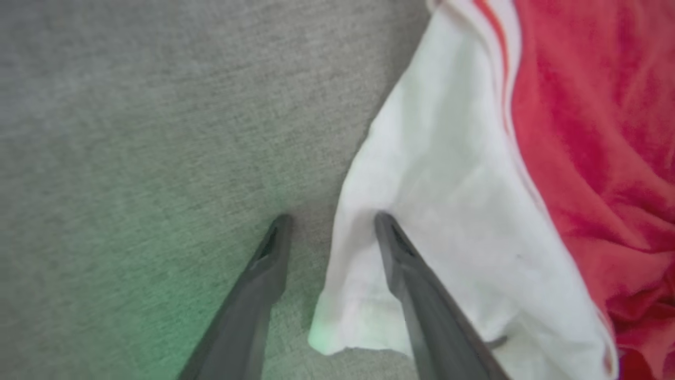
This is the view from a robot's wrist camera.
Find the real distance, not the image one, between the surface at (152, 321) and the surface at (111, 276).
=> approximately 1.9 centimetres
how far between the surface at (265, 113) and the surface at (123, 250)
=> approximately 5.8 centimetres
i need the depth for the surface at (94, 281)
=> approximately 7.4 centimetres
